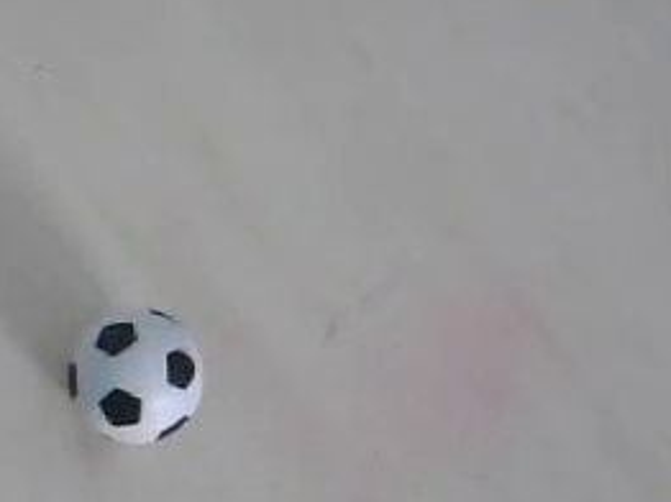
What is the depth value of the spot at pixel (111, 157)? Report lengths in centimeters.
The depth is 36.9 centimeters.
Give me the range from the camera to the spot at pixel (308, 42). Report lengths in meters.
0.421 meters or so.
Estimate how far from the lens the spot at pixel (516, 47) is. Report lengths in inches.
18.1 inches from the camera.
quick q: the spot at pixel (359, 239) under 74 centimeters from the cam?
Yes
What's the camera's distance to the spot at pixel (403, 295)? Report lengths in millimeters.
392 millimeters or so.
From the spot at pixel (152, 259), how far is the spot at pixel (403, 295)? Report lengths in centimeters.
They're about 8.0 centimeters apart.
